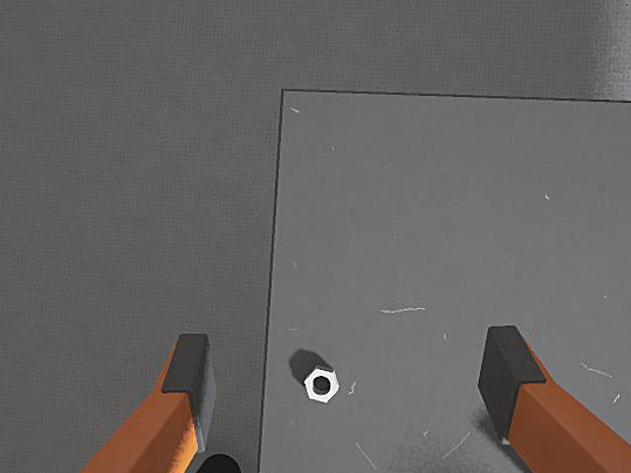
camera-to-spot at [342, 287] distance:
27.9 cm.
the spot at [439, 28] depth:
104.3 cm.
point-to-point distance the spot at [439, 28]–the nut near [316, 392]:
96.0 cm.
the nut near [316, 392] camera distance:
27.2 cm.
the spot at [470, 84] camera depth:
103.5 cm.
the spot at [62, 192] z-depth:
110.8 cm.
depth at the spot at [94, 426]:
108.7 cm.
